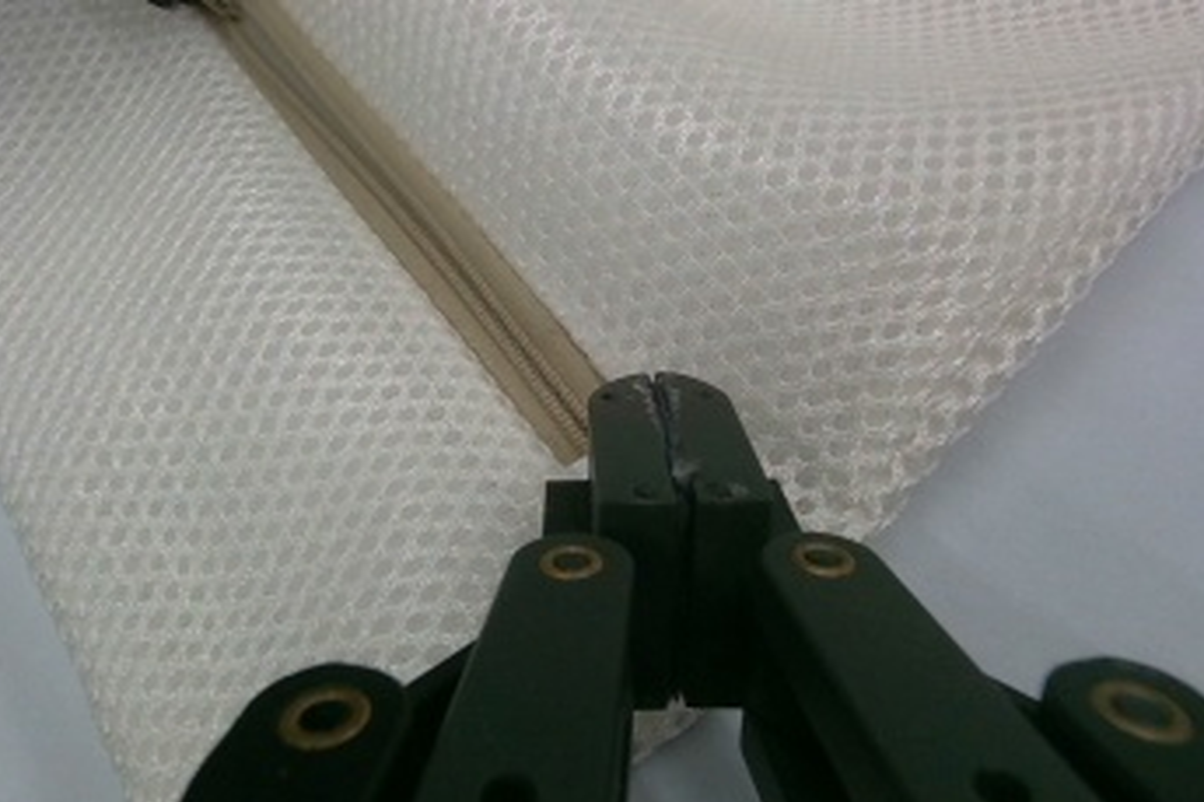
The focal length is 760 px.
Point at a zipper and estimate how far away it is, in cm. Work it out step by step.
Pixel: (428, 225)
Opposite edges: (380, 237), (439, 188)
Span in pixels = √((439 − 380)² + (237 − 188)²) = 77 px
Real span ≈ 1.3 cm
Distance = focal length × real span / span in pixels = 760 × 1.3 / 77 = 12.8 cm
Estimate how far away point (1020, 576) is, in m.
0.110
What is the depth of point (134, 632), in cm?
9.6
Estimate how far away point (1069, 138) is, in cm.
9.9
